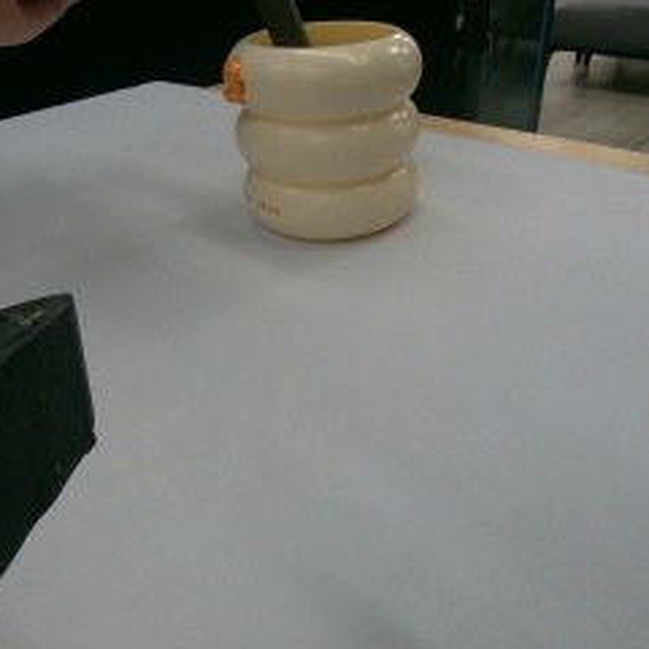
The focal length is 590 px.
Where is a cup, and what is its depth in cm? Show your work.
Location: (328, 125)
Edges: (236, 131), (417, 131)
Span in pixels = 417 − 236 = 181 px
Actual span ≈ 9.6 cm
Depth = focal length × actual span / span in pixels = 590 × 9.6 / 181 = 31.3 cm
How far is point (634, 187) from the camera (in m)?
0.37
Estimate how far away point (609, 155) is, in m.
0.47
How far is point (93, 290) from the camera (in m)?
0.30
